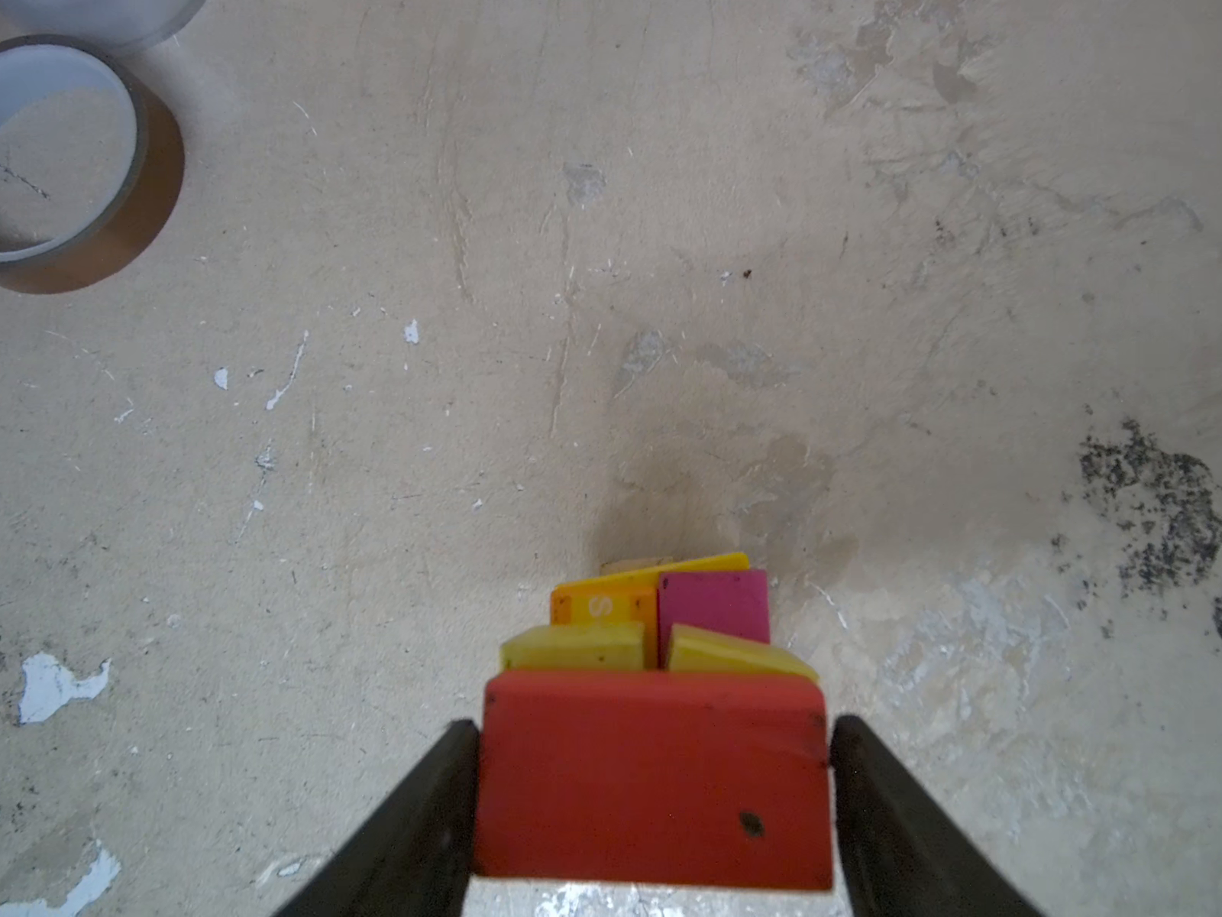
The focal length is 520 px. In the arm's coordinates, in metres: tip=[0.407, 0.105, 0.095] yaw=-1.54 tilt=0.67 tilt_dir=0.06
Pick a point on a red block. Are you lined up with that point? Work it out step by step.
Red block: pixel (651, 778)
Going straight down, the gripper lands at: (647, 750)
Offset right in the image: about 0.001 m
Offset up in the image: about 0.001 m
Image right, in the arm's axes = (cos(yaw), sin(yaw)) = (cos(-1.54), sin(-1.54)) = (0.031, -1.000)
Image up, in the arm's axes = (-sin(yaw), cos(yaw)) = (1.000, 0.031)
Move = offset right * image right + offset up * image up = 0.001 * (0.031, -1.000) + 0.001 * (1.000, 0.031) = (0.001, -0.001) m
Goal = tip + move = (0.407, 0.105) + (0.001, -0.001) = (0.408, 0.104) m
Distance to move = sqrt(0.001^2 + (-0.001)^2) = 0.001 m
Lined up (within 0.02 m)? 0.001 < 0.02, so yes
